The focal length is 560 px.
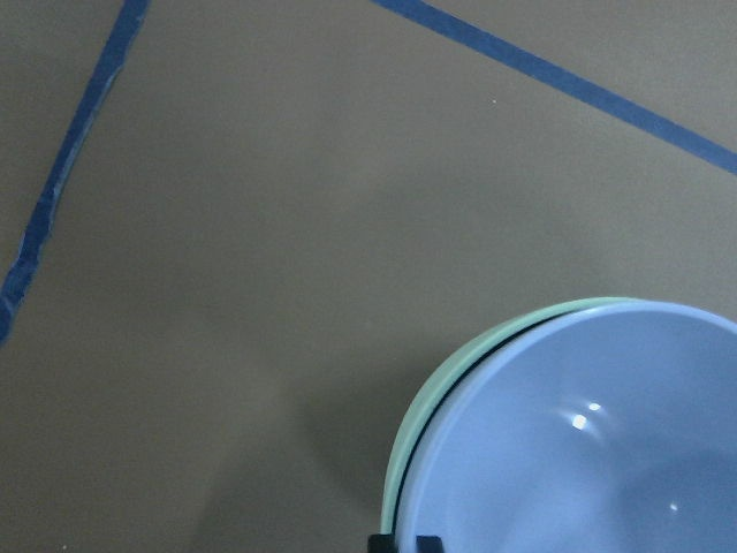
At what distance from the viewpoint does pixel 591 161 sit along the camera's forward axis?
0.254 m

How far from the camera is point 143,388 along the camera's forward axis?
0.705 ft

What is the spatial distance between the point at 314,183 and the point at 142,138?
0.069m

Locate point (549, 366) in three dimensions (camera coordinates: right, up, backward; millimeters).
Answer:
(42, -29, -179)

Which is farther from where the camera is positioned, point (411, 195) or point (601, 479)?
point (411, 195)

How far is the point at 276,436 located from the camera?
0.225m

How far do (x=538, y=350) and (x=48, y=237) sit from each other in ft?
0.605

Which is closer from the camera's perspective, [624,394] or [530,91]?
[624,394]

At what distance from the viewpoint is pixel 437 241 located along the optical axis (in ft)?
0.792

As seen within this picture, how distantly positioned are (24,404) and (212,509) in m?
0.079

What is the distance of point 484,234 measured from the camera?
24.5cm

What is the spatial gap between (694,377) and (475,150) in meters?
0.126

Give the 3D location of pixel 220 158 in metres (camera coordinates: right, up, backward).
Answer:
(-0.080, 0.047, -0.226)

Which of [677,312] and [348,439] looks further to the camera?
[348,439]

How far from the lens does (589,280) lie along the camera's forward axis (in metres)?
0.252

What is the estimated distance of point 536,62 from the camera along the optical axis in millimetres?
251

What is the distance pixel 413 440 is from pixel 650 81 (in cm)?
20.3

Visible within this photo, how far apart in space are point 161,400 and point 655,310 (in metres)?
0.180

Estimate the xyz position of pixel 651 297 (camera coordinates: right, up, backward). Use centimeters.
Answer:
(10.6, -1.0, -25.7)

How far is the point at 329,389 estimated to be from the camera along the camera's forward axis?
0.230 meters

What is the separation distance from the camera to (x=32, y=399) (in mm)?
207
